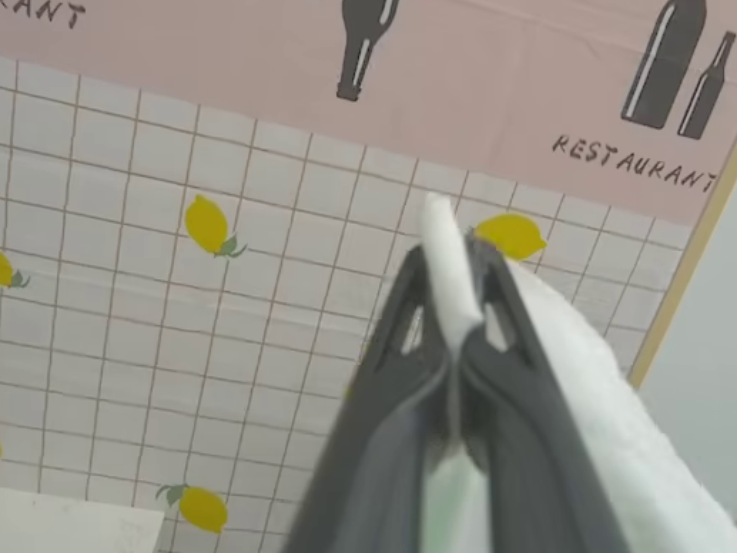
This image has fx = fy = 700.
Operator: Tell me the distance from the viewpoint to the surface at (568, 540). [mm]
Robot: 64
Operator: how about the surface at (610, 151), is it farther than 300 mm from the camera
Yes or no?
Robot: yes
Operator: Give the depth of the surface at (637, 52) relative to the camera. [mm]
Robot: 605
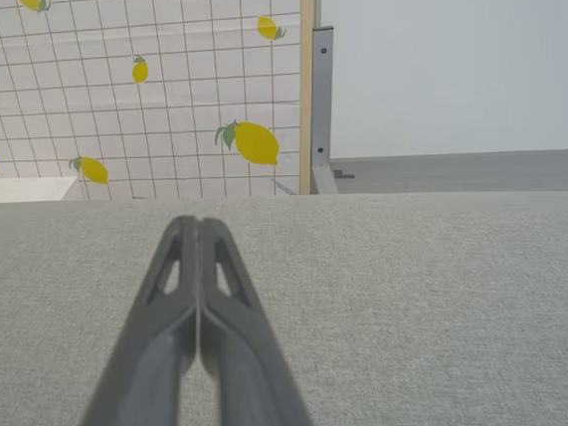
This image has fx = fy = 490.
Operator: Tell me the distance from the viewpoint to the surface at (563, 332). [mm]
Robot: 307
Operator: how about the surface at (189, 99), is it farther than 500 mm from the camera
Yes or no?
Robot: yes
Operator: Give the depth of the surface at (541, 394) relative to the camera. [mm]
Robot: 270
